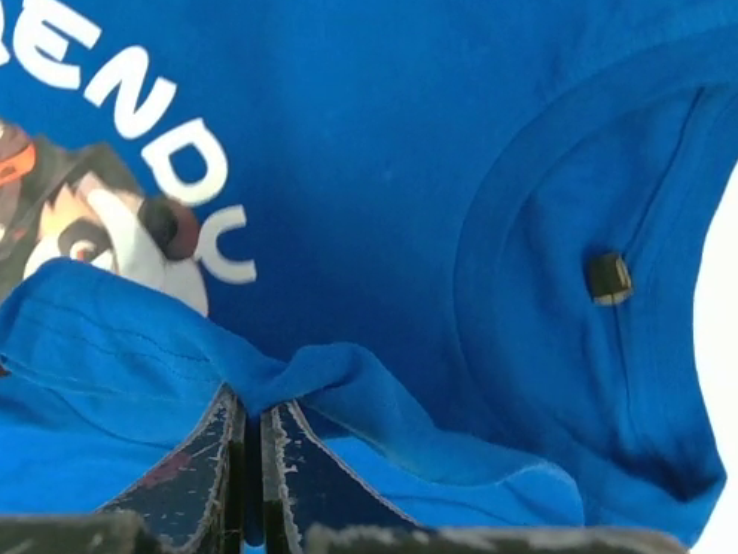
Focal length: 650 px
need distance point column 514, row 12 to the blue t-shirt at column 357, row 107
(Unit: m)
~0.060 m
Does the gap between the lens and point column 695, row 314 exceed 0.1 m? (yes/no)
Yes
Estimate the distance between the camera and point column 676, row 350. (Unit: m)
~0.250 m
Which has the larger distance to the camera, point column 430, row 215 or point column 159, row 489?
Point column 430, row 215
how far away is point column 514, row 12 from the camera in this shot
(Unit: m)
~0.228 m
Based on this photo, what's the distance between point column 159, row 489 and point column 662, row 349 (m)?
~0.216 m
